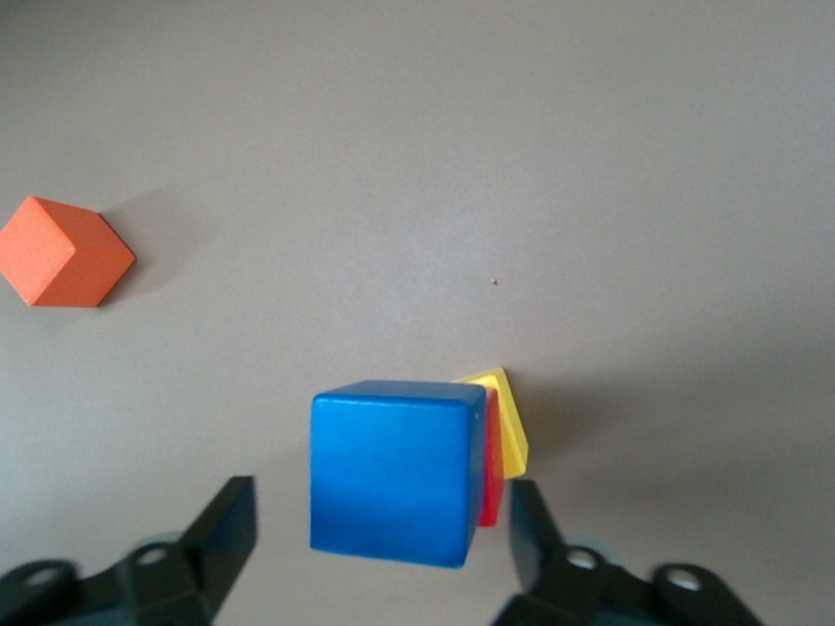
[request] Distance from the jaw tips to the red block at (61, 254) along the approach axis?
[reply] roughly 158 millimeters
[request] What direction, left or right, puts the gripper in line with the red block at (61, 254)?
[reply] left
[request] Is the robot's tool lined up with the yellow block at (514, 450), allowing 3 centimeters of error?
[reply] no
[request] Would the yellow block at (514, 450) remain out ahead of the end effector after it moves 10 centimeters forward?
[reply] no
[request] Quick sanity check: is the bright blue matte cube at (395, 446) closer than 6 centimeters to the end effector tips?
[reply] yes
